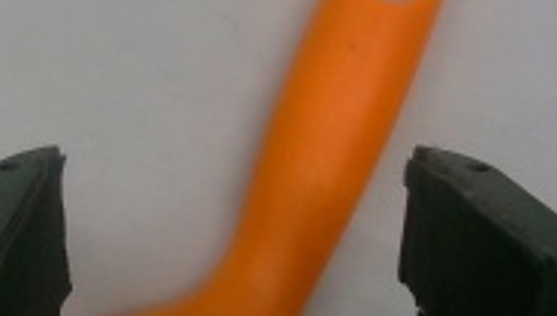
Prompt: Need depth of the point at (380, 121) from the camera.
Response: I'd estimate 13.8 centimetres.

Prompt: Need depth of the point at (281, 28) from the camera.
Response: I'd estimate 15.2 centimetres.

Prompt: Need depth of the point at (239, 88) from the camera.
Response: I'd estimate 14.9 centimetres.

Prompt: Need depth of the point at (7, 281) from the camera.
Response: I'd estimate 6.8 centimetres.

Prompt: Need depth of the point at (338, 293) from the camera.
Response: I'd estimate 14.6 centimetres.

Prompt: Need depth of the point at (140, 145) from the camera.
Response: I'd estimate 14.5 centimetres.

